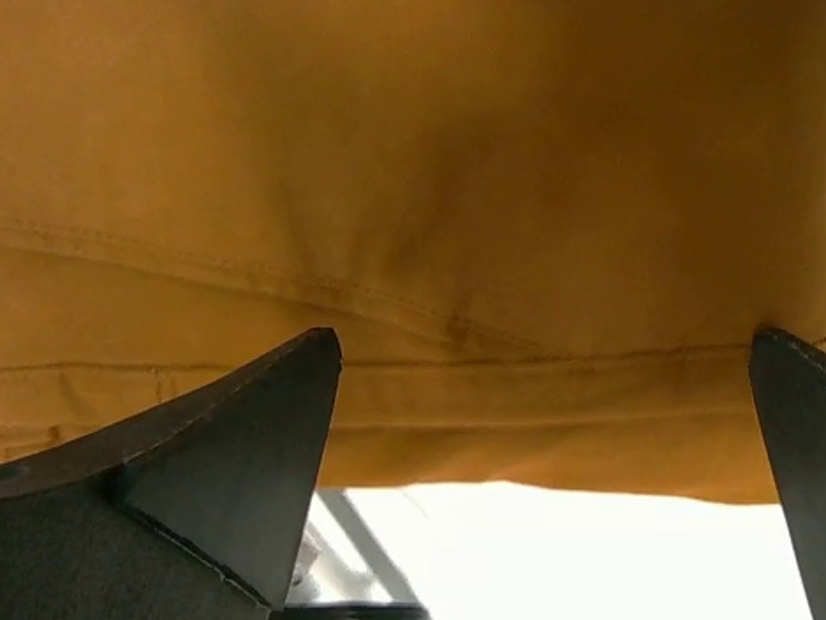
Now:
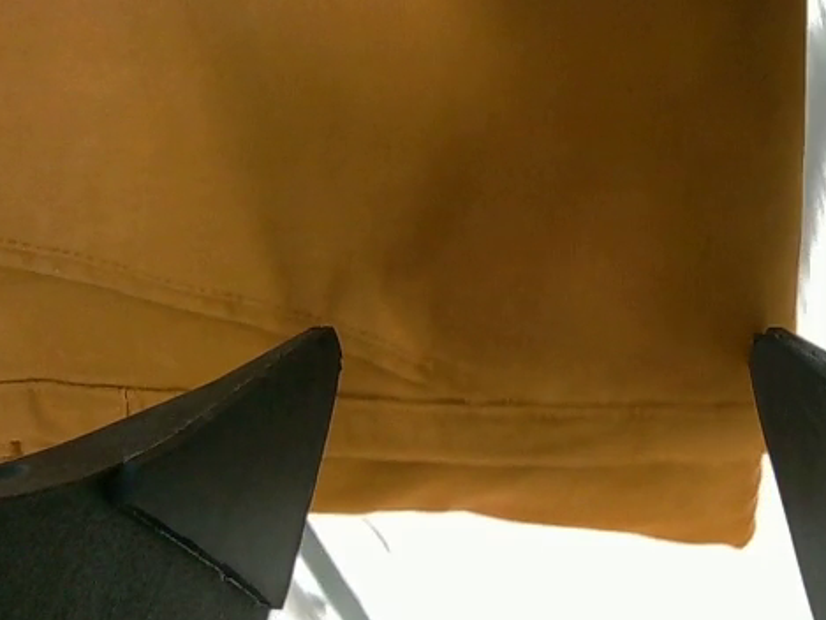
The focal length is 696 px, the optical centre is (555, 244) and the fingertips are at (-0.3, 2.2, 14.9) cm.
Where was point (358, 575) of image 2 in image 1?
[400, 552]
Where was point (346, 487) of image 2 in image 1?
[381, 459]
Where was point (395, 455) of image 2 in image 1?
[431, 422]
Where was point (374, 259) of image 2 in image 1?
[393, 221]
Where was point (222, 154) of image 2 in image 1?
[228, 121]
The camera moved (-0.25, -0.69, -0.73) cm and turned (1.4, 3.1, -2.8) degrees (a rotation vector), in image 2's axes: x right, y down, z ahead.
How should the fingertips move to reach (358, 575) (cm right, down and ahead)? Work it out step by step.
In image 1: (400, 552)
Lens distortion: small, but the shift is too small to rely on once the turn is undone
Estimated depth ≈ 24.2 cm
Right of the camera = (x - centre x) · depth / focal length = (358 - 555) · 24.2 / 696 = -6.8 cm
Down from the camera = (y - centre y) · depth / focal length = (575 - 244) · 24.2 / 696 = 11.5 cm
Offset = (right, down, depth) - fingertips = (-6.8, 11.5, 24.2) - (-0.3, 2.2, 14.9) = (-6.5, 9.3, 9.3) cm
Would closing now pinch that exact spot? no
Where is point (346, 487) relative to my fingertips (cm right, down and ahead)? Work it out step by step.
In image 1: (381, 459)
Lens distortion: small
With the camera's turn undone = (381, 459) rotated by (-1.4, -3.1, 2.8) degrees = (328, 471)
Shift in x = 328 - 346 = -18 px
Pixels from centre = 328 - 555 = -227 px
Depth = (focal length · move right - pixels from centre · move ahead) / shift = (696 · (-0.25) - (-227) · (-0.73)) / (-18) = (-174 - 165.71) / (-18) = -339.71 / (-18) = 18.9 cm
Right of the camera = (x - centre x) · depth / focal length = (346 - 555) · 18.9 / 696 = -5.7 cm
Down from the camera = (y - centre y) · depth / focal length = (487 - 244) · 18.9 / 696 = 6.6 cm
Offset = (right, down, depth) - fingertips = (-5.7, 6.6, 18.9) - (-0.3, 2.2, 14.9) = (-5.4, 4.4, 4.0) cm
Would closing now pinch that exact spot? no
